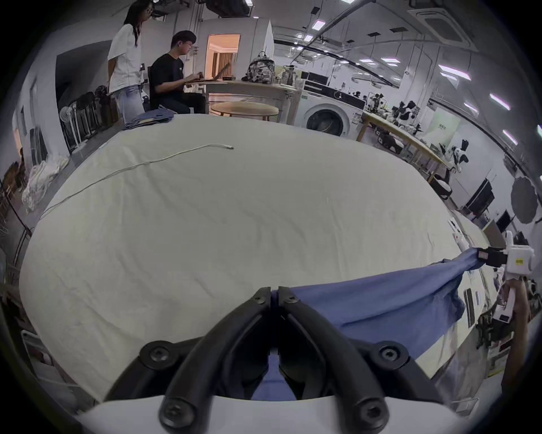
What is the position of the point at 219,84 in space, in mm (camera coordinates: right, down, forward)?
(-454, -1180, 1056)

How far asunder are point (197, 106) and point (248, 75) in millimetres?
672

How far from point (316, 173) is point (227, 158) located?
278mm

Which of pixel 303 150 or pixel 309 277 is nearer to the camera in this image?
pixel 309 277

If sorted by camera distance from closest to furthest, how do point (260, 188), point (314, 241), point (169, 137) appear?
point (314, 241)
point (260, 188)
point (169, 137)

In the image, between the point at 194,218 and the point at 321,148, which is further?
the point at 321,148

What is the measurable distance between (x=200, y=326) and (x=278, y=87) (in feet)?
5.129

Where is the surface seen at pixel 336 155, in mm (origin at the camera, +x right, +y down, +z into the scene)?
(277, -263, 619)

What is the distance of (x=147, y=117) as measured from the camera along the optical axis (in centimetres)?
56.6

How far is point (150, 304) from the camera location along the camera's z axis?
0.179m

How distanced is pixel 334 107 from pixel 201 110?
1.396 m

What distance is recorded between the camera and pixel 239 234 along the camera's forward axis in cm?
29.5

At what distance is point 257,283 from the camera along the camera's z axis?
0.245 meters

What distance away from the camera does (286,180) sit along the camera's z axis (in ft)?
1.402

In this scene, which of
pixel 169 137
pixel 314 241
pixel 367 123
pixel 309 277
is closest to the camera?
pixel 309 277

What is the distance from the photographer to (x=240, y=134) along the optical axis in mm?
589

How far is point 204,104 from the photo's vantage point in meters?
1.331

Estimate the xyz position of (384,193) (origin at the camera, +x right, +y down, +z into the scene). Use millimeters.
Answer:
(425, -90, 505)

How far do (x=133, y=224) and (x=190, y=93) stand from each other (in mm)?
1731

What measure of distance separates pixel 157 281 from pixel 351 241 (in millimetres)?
393

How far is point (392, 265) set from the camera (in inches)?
12.21

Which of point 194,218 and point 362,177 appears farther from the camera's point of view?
point 362,177

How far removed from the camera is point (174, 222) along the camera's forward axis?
0.914ft
